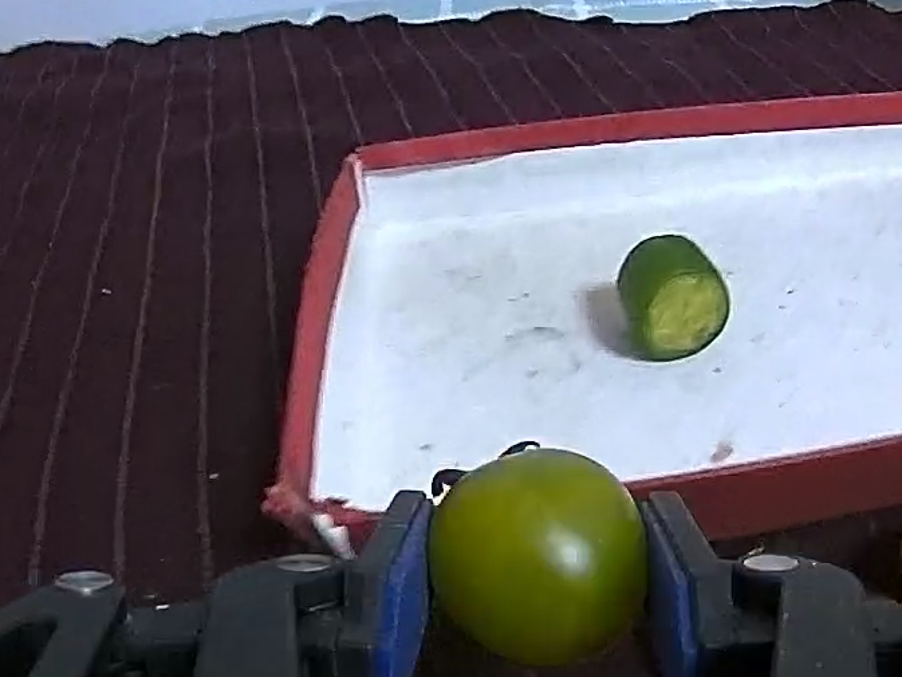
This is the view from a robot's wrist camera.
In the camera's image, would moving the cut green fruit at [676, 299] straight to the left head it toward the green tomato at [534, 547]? yes
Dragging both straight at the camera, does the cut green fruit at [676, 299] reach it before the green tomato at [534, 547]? no
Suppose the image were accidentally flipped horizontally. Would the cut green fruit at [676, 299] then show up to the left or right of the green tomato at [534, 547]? left
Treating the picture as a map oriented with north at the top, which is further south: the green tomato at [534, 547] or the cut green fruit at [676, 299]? the green tomato
